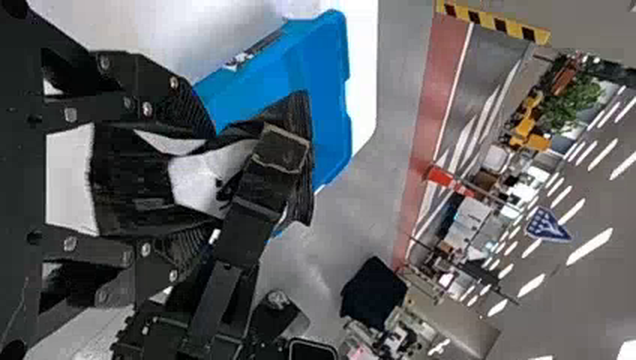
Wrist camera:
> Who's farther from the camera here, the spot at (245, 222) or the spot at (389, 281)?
the spot at (389, 281)
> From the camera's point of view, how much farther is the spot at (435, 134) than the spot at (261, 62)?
12.6 feet
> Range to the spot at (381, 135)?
9.8 feet
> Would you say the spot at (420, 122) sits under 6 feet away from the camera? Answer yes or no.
no
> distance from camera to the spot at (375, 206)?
12.8 feet
